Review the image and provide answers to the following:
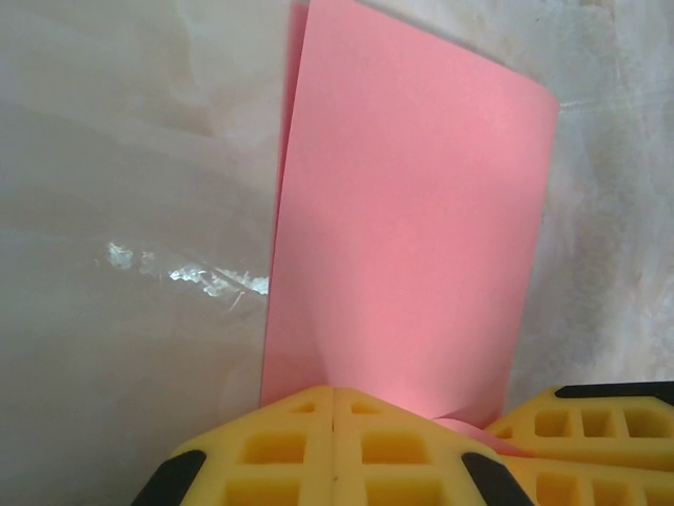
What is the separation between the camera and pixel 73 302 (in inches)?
2.48

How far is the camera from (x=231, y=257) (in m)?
0.078

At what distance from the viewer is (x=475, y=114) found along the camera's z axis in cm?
11.5

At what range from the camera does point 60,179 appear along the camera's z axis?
0.197 ft

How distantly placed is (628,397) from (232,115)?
12.4cm

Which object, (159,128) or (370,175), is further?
(370,175)

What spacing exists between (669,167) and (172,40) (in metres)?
0.263

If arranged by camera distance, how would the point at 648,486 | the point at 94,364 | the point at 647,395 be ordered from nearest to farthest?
the point at 94,364, the point at 648,486, the point at 647,395

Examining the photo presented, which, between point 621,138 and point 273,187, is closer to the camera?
point 273,187

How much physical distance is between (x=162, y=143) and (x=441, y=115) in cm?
7.0

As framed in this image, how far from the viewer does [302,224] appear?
85mm

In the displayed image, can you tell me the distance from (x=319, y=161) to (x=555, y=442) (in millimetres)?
95

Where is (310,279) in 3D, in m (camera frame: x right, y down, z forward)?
(-0.004, 0.005, 0.088)

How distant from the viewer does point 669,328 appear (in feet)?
0.856

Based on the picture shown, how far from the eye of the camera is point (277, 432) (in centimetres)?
7.1

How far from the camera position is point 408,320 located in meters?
0.108

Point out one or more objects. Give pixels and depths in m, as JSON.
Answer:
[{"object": "sheet", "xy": [412, 232], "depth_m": 0.105}]

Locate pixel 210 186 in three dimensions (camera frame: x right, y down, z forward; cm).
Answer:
(-2.1, -1.3, 7.4)
